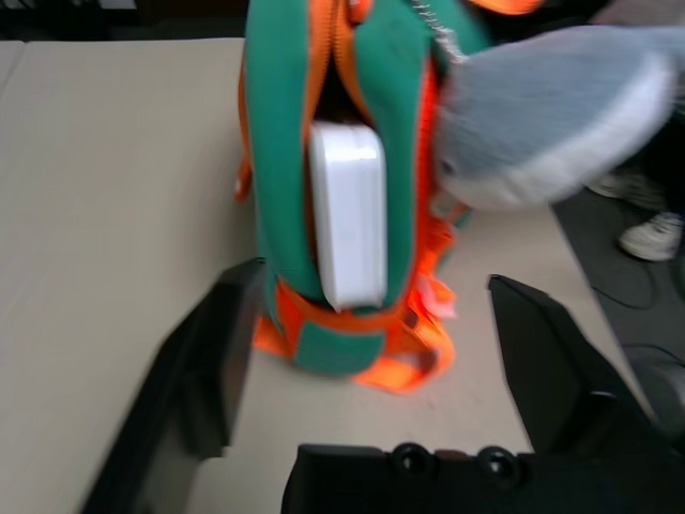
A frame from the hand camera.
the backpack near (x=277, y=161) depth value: 6.4 inches
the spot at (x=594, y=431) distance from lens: 3.2 inches
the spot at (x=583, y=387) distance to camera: 3.1 inches
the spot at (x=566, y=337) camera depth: 3.5 inches
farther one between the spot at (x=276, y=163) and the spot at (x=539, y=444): The spot at (x=276, y=163)
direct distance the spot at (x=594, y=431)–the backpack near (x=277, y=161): 5.2 inches
